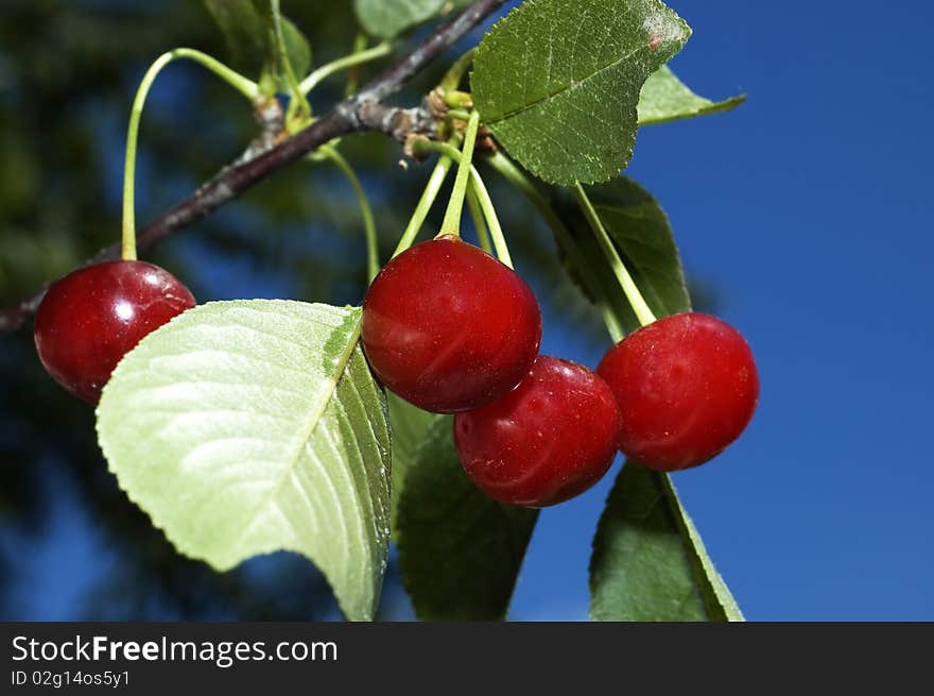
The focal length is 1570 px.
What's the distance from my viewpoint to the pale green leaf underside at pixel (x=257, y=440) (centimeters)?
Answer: about 15.0 cm
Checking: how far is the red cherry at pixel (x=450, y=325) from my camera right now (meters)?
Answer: about 0.156 m
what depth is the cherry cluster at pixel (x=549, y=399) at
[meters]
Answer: about 0.166 m
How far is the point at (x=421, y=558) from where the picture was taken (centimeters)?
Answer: about 22.3 cm
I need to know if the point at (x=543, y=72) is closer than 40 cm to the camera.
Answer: yes
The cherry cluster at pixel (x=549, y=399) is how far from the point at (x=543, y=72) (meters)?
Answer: about 0.037 m
